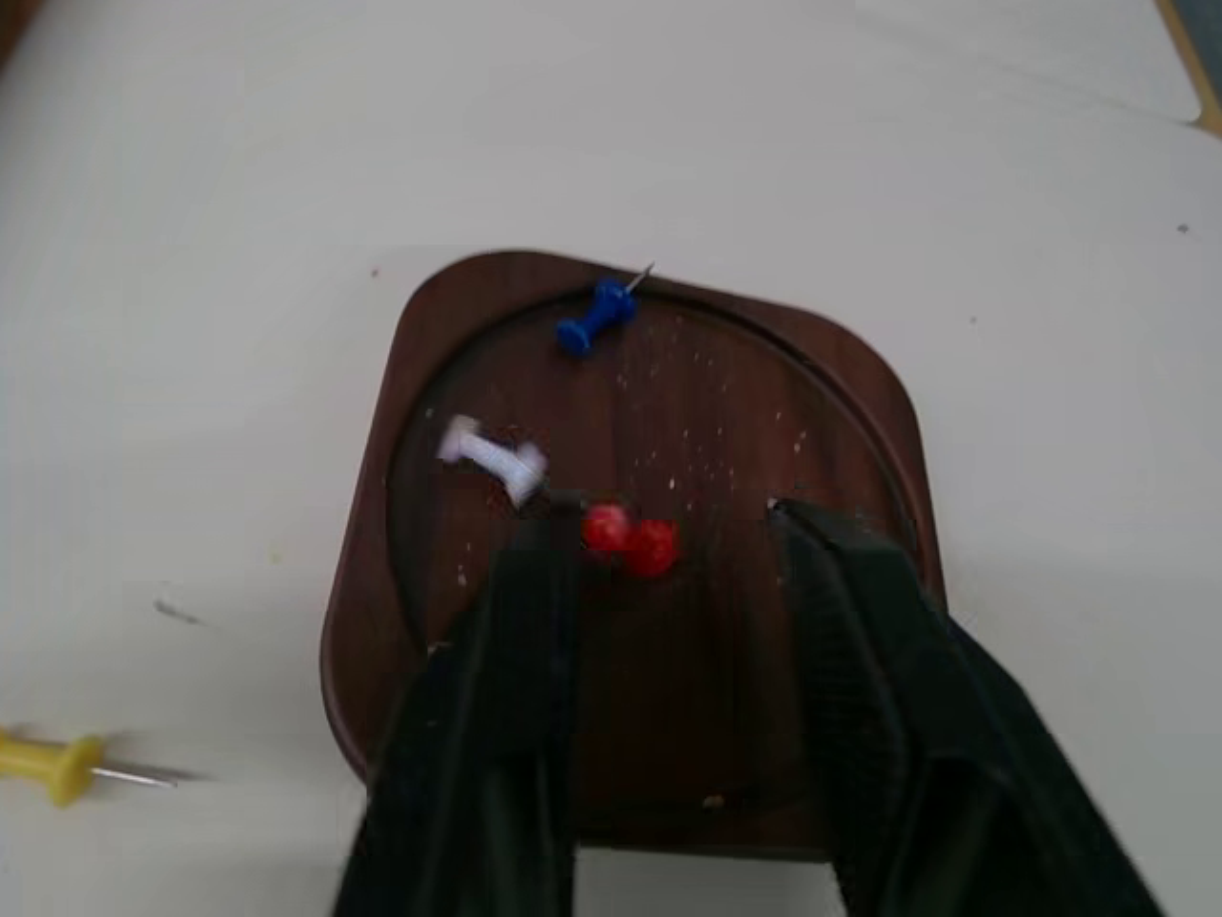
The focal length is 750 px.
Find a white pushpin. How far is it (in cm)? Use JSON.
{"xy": [491, 461], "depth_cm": 11.8}
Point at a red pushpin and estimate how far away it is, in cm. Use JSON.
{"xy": [636, 543], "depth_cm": 11.7}
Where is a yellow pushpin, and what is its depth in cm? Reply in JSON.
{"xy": [58, 763], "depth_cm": 9.1}
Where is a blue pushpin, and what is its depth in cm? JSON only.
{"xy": [598, 319], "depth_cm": 13.6}
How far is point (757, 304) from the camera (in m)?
0.148
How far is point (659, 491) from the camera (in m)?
0.126
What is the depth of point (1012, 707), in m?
0.064
